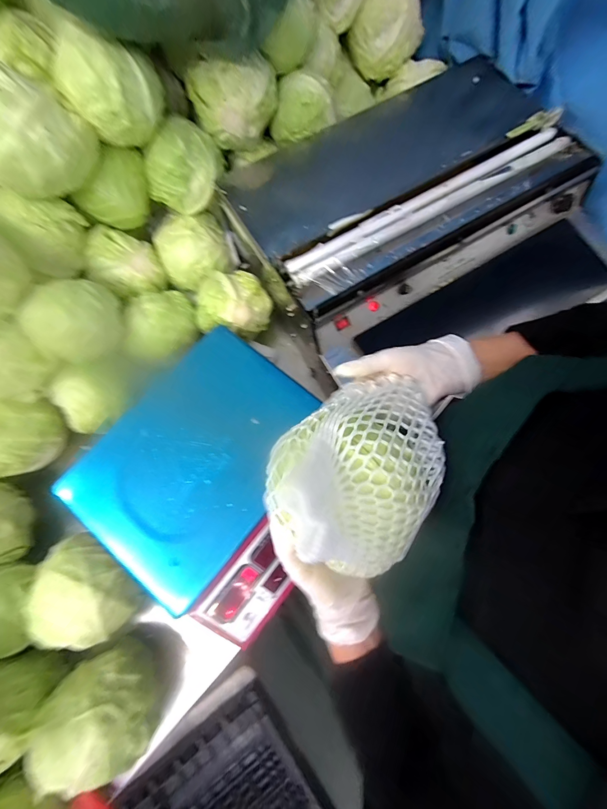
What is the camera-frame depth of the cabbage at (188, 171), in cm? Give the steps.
Opposite edges: (183, 118), (183, 215)
Physical size across the view ≈ 14.1 cm
Apparent size = 215 - 118 = 97 px
Focal length ≈ 320 px
Depth = focal length · physical size / apparent size = 320 · 14.1 / 97 = 46.5 cm
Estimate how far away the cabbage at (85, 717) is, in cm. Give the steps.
Opposite edges: (31, 788), (156, 663)
Physical size across the view ≈ 20.2 cm
Apparent size = √((156 - 31)² + (788 - 663)²) = 177 px
Depth = focal length · physical size / apparent size = 320 · 20.2 / 177 = 36.5 cm
